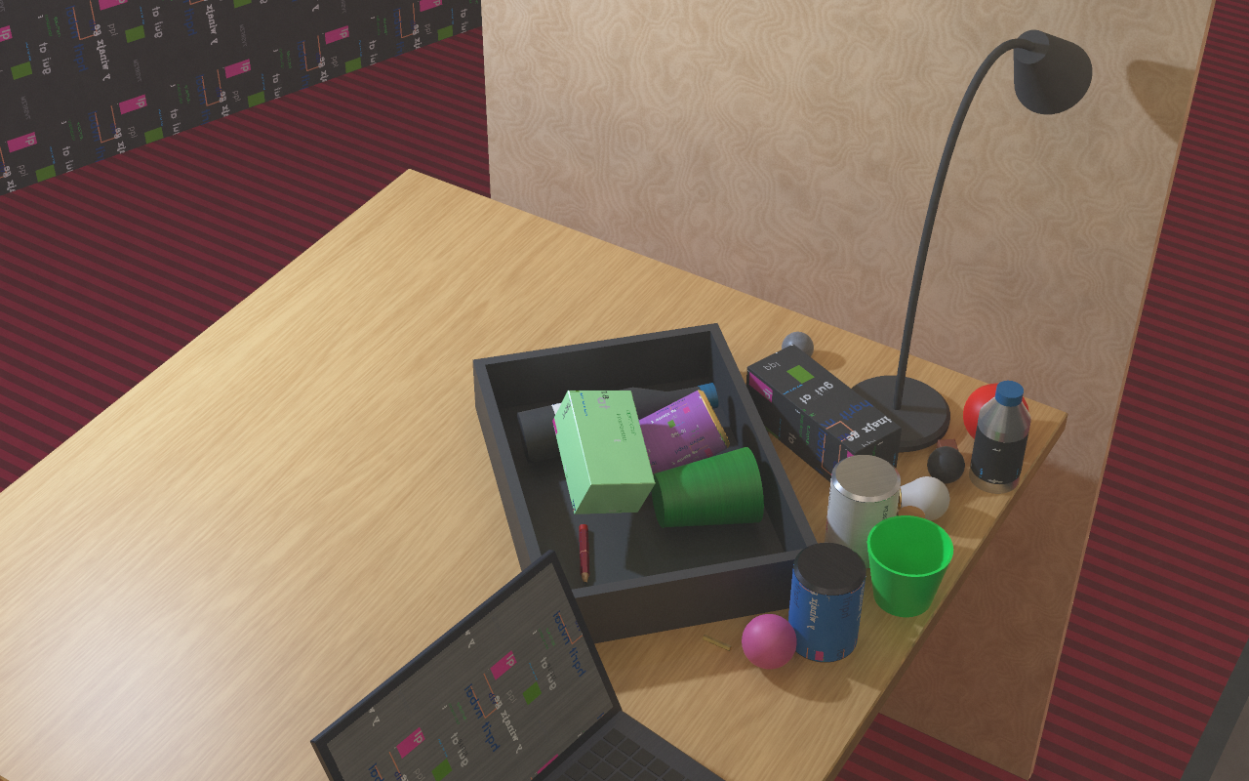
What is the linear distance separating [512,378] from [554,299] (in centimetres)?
22.4

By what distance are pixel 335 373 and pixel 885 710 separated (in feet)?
4.049

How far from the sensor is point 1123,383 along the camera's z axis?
8.046 ft

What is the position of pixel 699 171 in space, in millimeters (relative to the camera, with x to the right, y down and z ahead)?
(105, -308, 2627)

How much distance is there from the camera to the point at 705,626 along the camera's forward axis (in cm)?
198.4

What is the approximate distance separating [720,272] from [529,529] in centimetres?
83.2

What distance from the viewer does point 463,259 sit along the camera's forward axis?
247.5 centimetres

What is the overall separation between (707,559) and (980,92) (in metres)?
0.700

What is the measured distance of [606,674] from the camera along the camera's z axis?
6.126ft

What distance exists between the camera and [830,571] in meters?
1.894

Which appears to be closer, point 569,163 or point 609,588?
point 609,588

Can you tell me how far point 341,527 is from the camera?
6.867 ft

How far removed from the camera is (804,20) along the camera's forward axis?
2.386 metres

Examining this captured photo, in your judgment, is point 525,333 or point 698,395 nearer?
point 698,395

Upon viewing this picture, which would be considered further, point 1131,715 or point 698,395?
point 1131,715

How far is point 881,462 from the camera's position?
2018 mm

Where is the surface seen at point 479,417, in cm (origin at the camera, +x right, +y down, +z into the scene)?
(-17.2, 3.2, 222.0)
